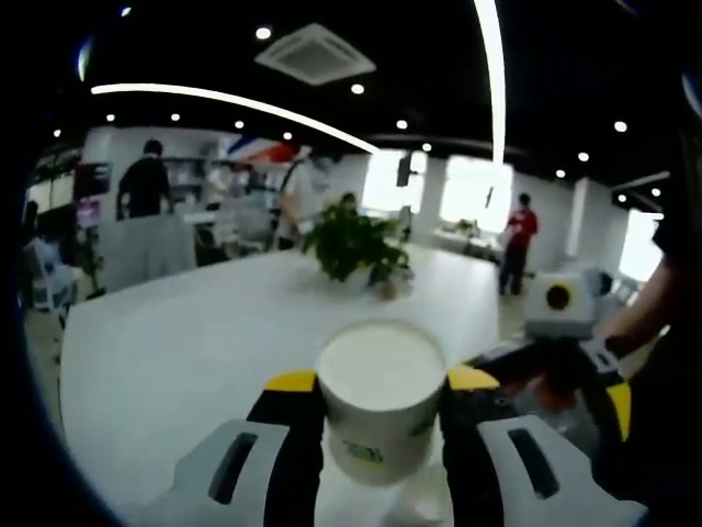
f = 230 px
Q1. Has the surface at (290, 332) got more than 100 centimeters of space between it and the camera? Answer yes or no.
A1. no

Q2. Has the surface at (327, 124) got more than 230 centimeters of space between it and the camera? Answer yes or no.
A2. yes

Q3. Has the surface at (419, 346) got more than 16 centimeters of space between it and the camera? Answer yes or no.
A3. no

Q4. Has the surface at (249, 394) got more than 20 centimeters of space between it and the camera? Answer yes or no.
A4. yes

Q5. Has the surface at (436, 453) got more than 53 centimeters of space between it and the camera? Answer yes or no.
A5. no

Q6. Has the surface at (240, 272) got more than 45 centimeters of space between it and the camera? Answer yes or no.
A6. yes

